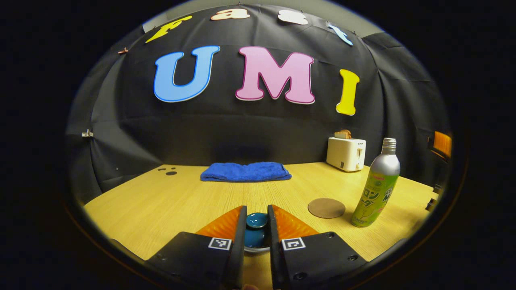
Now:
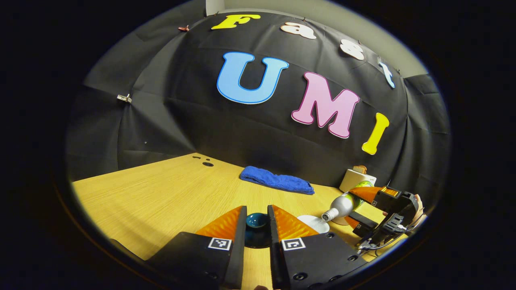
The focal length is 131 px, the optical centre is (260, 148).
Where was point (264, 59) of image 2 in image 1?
[193, 51]
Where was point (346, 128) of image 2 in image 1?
[307, 92]
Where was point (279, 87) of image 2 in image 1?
[215, 72]
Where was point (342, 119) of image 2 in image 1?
[299, 83]
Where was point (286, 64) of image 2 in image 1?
[217, 48]
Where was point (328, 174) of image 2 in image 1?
[308, 148]
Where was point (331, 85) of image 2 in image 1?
[274, 53]
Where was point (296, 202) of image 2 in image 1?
[264, 194]
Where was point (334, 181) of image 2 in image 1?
[319, 155]
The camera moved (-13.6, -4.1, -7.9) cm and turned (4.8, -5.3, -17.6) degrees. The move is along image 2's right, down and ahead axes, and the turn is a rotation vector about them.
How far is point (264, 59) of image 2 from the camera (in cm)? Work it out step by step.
In image 1: (193, 51)
Lens distortion: too large to triangulate
Depth ≈ 54.6 cm
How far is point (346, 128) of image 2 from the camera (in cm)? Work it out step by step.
In image 1: (307, 92)
Lens distortion: too large to triangulate
Depth ≈ 63.8 cm
